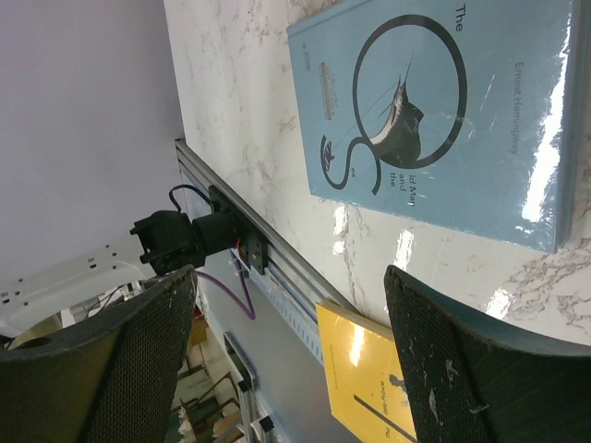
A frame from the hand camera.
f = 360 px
Prompt: How far ahead of the fingertips, in the direction they point, is the light blue book? (in centimetres) Digits only.
Response: 9.9

Prompt: Could you work out how far sideways the hand must move to line up with the light blue book? (in centimetres)
Response: right: 8.5

